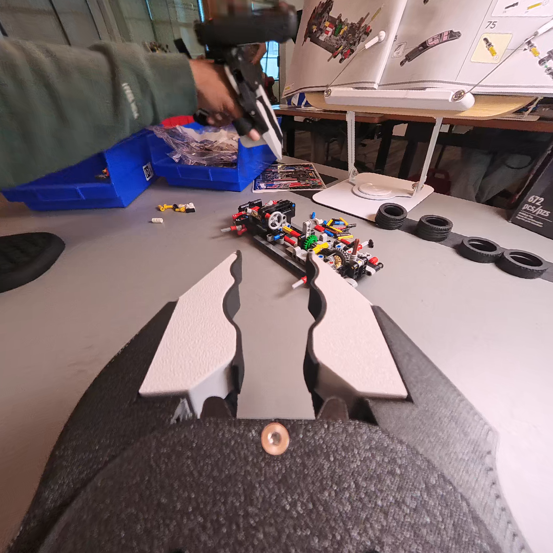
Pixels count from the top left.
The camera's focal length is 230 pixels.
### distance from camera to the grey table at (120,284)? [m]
Around 0.284 meters

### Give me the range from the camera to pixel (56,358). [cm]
Around 21.0 centimeters

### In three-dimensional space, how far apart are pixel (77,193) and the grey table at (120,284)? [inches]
Around 10.5 inches

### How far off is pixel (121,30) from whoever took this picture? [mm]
Around 4951 millimeters

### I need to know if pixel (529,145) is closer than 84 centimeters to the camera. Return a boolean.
False

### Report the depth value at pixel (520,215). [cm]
Around 35.7 centimeters

